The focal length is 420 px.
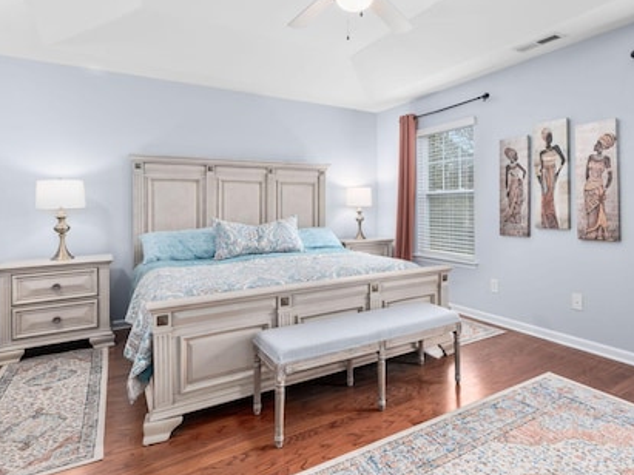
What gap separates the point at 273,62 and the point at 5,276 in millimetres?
2802

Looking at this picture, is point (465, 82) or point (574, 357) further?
point (465, 82)

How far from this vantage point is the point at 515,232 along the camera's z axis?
141 inches

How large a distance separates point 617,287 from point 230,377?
2.76 meters

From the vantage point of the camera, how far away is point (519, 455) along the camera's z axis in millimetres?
1837

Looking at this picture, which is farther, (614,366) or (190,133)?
(190,133)

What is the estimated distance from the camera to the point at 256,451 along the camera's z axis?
2.10 m

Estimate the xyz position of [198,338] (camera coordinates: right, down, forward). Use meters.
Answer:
(-0.61, 0.53, 2.37)

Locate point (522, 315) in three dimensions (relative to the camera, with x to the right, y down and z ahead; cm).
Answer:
(189, 71, 359)

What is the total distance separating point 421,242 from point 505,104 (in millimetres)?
1877

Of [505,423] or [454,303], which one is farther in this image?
[454,303]

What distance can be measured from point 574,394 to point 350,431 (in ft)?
4.57

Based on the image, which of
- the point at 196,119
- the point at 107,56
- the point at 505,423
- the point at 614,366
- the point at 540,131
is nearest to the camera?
the point at 505,423

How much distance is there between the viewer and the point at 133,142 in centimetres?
435

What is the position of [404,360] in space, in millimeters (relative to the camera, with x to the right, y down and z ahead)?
(683, 921, 3101)

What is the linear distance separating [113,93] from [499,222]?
3.89m

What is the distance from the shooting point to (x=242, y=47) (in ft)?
12.7

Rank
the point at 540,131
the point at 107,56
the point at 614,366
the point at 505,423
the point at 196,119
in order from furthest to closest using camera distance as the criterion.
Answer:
1. the point at 196,119
2. the point at 107,56
3. the point at 540,131
4. the point at 614,366
5. the point at 505,423

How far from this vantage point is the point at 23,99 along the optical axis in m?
3.99

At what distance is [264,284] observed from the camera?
262 cm

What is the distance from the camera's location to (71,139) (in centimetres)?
415

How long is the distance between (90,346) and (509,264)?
12.2 feet

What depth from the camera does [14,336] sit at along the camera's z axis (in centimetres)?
353
